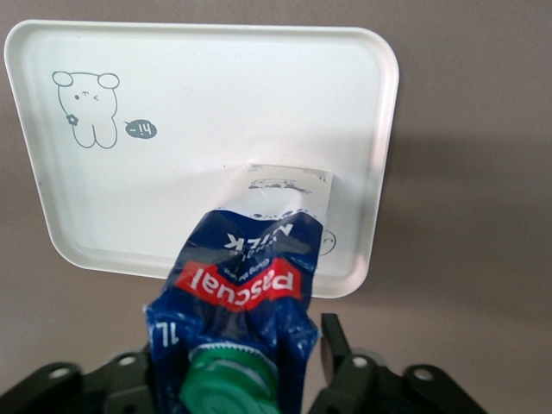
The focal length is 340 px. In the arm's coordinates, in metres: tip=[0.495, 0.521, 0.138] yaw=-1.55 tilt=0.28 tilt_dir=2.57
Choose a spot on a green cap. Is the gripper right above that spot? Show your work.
Green cap: pixel (228, 381)
Where the gripper would land: (289, 222)
Gap right in the image ≈ 0.005 m (as if seen from straight overhead; perspective puts the point's pixel left of the landing spot)
Gap up in the image ≈ 0.029 m (as if seen from straight overhead; perspective puts the point's pixel below the landing spot)
Image right, in the arm's axes = (cos(yaw), sin(yaw)) = (cos(-1.55), sin(-1.55)) = (0.021, -1.000)
Image up, in the arm's axes = (-sin(yaw), cos(yaw)) = (1.000, 0.021)
Move = gap right · image right + gap up · image up = 0.005 · (0.021, -1.000) + 0.029 · (1.000, 0.021) = (0.029, -0.004) m
Goal = tip + move = (0.495, 0.521) + (0.029, -0.004) = (0.524, 0.517) m
Length of the move = √(0.029² + (-0.004)²) = 0.029 m
Lined up (within 0.02 m)? 0.029 ≥ 0.02, so no
